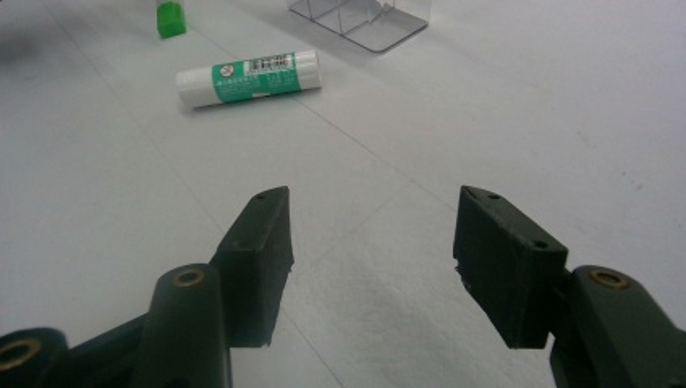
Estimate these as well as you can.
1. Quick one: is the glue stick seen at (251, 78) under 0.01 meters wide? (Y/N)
N
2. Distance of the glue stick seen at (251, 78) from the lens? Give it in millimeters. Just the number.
232
